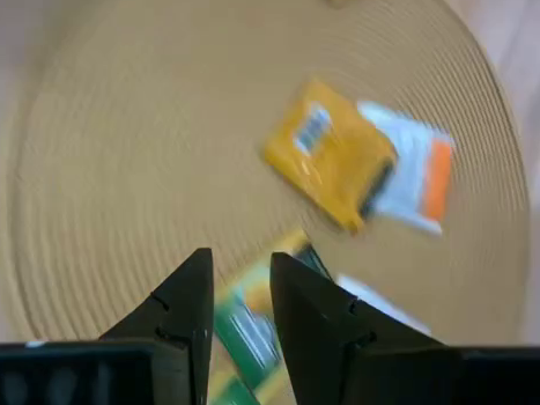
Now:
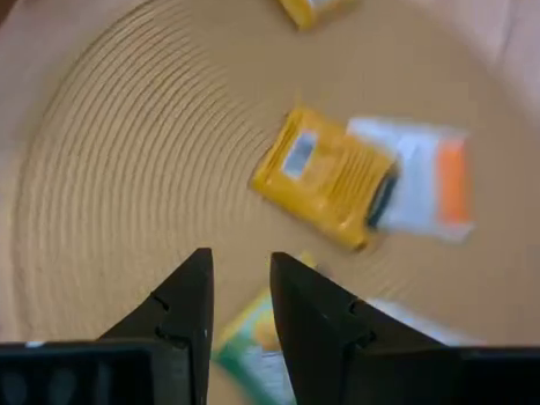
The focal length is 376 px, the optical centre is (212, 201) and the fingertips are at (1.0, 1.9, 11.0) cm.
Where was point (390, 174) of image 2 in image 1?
[386, 164]
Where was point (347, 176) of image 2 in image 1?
[350, 159]
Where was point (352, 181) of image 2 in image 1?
[353, 165]
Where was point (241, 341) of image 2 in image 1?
[229, 301]
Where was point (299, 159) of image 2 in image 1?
[308, 134]
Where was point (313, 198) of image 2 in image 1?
[317, 175]
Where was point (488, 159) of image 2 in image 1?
[470, 165]
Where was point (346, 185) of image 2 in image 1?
[348, 168]
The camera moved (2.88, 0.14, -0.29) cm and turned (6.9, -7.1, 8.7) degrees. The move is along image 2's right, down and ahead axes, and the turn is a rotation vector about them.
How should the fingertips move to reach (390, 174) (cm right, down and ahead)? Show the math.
Same point in image 1: (386, 164)
Lens distortion: small
Without the rotation = (386, 164) rotated by (-6.9, 7.1, -8.7) degrees = (439, 177)
Parallax in x = 439 - 390 = 49 px
Pixels from centre = 439 - 212 = 227 px
Depth = (focal length · move right - pixels from centre · move ahead) / parallax = (376 · 2.88 - 227 · (-0.29)) / 49 = (1082.88 - (-65.83)) / 49 = 1148.71 / 49 = 23.4 cm
Right of the camera = (x - centre x) · depth / focal length = (390 - 212) · 23.4 / 376 = 11.1 cm
Down from the camera = (y - centre y) · depth / focal length = (174 - 201) · 23.4 / 376 = -1.7 cm
From the fingertips = (right, down, depth) - fingertips = (11.1, -1.7, 23.4) - (1.0, 1.9, 11.0) = (10.1, -3.6, 12.4) cm
Between the fingers? no
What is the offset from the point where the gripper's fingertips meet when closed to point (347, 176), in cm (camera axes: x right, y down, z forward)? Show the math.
Same point in image 1: (350, 159)
Lens distortion: small
Without the rotation = (350, 159) rotated by (-6.9, 7.1, -8.7) degrees = (399, 178)
Parallax in x = 399 - 347 = 52 px
Pixels from centre = 399 - 212 = 187 px
Depth = (focal length · move right - pixels from centre · move ahead) / parallax = (376 · 2.88 - 187 · (-0.29)) / 52 = (1082.88 - (-54.23)) / 52 = 1137.11 / 52 = 21.9 cm
Right of the camera = (x - centre x) · depth / focal length = (347 - 212) · 21.9 / 376 = 7.9 cm
Down from the camera = (y - centre y) · depth / focal length = (176 - 201) · 21.9 / 376 = -1.5 cm
From the fingertips = (right, down, depth) - fingertips = (7.9, -1.5, 21.9) - (1.0, 1.9, 11.0) = (6.9, -3.4, 10.9) cm
Between the fingers? no
